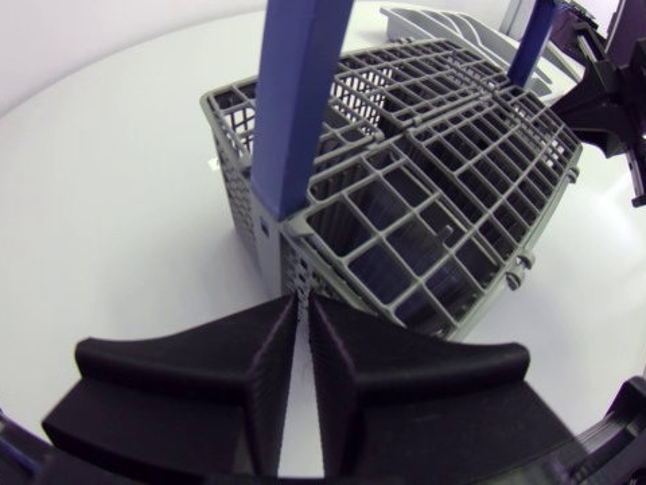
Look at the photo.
Q: what depth is point 199,20 at
A: 42.7 cm
Q: Find the depth of point 528,251.
A: 10.6 cm
Q: distance from camera to point 497,103?
A: 15.4 cm
Q: Say the depth of point 250,324.
A: 7.0 cm
Q: Please tell me the depth of point 144,166 as seen from the camera.
A: 24.8 cm
Q: what depth is point 62,264 at
A: 18.8 cm
Q: how far is it point 199,20 to point 144,166
A: 39.1 cm
Q: please estimate depth for point 45,206
A: 21.0 cm
